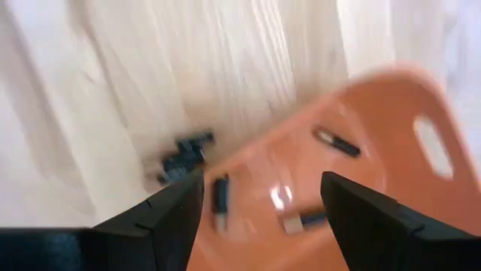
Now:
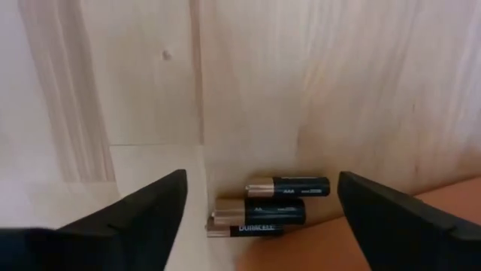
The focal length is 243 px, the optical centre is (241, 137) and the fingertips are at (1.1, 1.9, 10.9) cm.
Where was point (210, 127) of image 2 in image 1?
[128, 116]
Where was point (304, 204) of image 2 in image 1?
[201, 151]
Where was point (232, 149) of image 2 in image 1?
[146, 127]
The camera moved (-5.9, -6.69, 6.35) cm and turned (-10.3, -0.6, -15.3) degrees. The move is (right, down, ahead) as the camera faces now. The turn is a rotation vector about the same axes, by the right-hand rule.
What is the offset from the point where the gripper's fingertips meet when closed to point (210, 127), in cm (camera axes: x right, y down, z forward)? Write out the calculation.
Match in image 1: (128, 116)
Lens distortion: small
With the camera's turn undone = (128, 116) rotated by (10.3, 0.6, 15.3) degrees = (142, 41)
Shift in y = 41 - 127 = -86 px
Pixels from centre = 41 - 137 = -96 px
Depth = (focal length * move down - pixels from centre * move ahead) / shift = (243 * (-6.69) - (-96) * 6.35) / (-86) = (-1625.67 - (-609.6)) / (-86) = -1016.07 / (-86) = 11.8 cm
Right of the camera = (x - centre x) * depth / focal length = (210 - 241) * 11.8 / 243 = -1.5 cm
Down from the camera = (y - centre y) * depth / focal length = (127 - 137) * 11.8 / 243 = -0.5 cm
Offset = (right, down, depth) - fingertips = (-1.5, -0.5, 11.8) - (1.1, 1.9, 10.9) = (-2.6, -2.4, 0.9) cm
Would closing now pinch that exact spot? no
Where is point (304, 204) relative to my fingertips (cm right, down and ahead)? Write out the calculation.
Match in image 1: (201, 151)
Lens distortion: small
With the camera's turn undone = (201, 151) rotated by (10.3, 0.6, 15.3) degrees = (207, 97)
Shift in y = 97 - 204 = -107 px
Pixels from centre = 97 - 137 = -40 px
Depth = (focal length * move down - pixels from centre * move ahead) / shift = (243 * (-6.69) - (-40) * 6.35) / (-107) = (-1625.67 - (-254)) / (-107) = -1371.67 / (-107) = 12.8 cm
Right of the camera = (x - centre x) * depth / focal length = (304 - 241) * 12.8 / 243 = 3.3 cm
Down from the camera = (y - centre y) * depth / focal length = (204 - 137) * 12.8 / 243 = 3.5 cm
Offset = (right, down, depth) - fingertips = (3.3, 3.5, 12.8) - (1.1, 1.9, 10.9) = (2.2, 1.6, 1.9) cm
Would closing now pinch that exact spot? no
